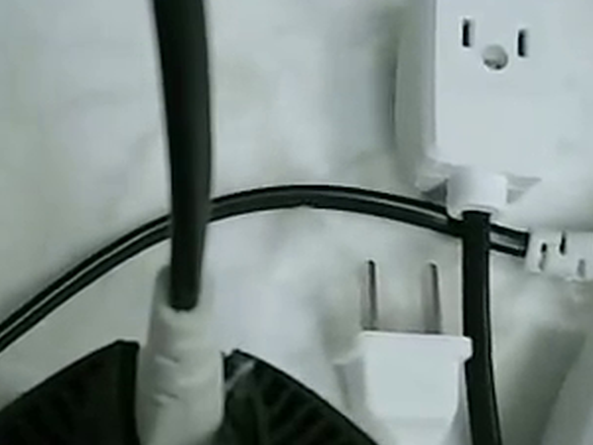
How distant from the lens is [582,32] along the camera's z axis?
23.7 cm

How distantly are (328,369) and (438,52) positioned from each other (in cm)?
7.3

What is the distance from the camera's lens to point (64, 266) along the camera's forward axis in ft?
0.559

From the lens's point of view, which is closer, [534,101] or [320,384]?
[320,384]

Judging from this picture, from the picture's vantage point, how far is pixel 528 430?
18.0 cm

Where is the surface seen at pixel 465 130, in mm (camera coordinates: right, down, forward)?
(35, -19, 191)

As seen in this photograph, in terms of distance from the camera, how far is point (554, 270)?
19.6 centimetres

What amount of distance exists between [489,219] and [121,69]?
8.5cm

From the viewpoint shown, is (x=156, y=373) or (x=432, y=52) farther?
(x=432, y=52)

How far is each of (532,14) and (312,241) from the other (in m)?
0.072

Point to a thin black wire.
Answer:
(483, 278)

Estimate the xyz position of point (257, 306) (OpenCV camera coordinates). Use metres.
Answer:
(-0.008, 0.017, 0.177)

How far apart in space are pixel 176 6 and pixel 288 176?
0.106 meters

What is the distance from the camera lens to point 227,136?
19.5cm

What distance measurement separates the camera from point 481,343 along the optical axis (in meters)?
0.178

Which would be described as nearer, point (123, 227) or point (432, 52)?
point (123, 227)

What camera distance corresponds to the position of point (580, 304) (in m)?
0.197

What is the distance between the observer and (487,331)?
0.587 feet
